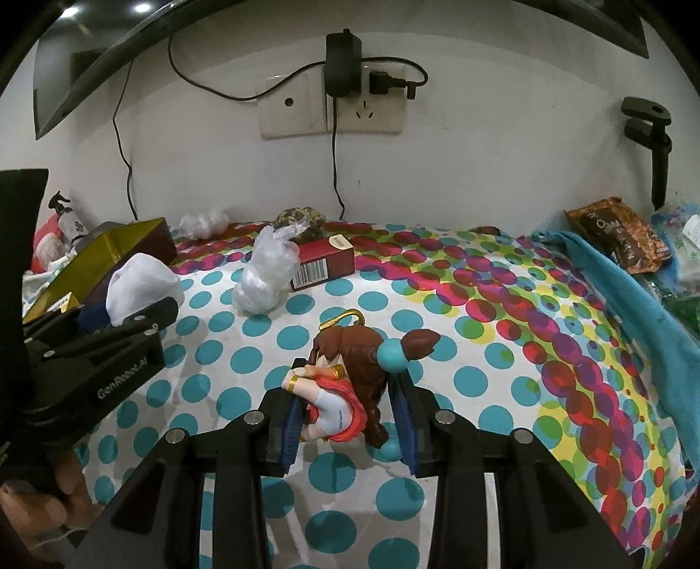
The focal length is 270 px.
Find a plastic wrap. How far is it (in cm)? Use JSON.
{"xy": [273, 265], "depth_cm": 18.9}
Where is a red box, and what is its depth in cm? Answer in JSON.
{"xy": [327, 259], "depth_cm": 23.2}
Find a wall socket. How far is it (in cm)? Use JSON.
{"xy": [365, 111], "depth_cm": 24.7}
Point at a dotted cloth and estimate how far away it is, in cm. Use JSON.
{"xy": [528, 350], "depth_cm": 17.4}
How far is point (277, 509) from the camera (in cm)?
10.5
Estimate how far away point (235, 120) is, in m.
0.269
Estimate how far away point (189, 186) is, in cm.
33.8
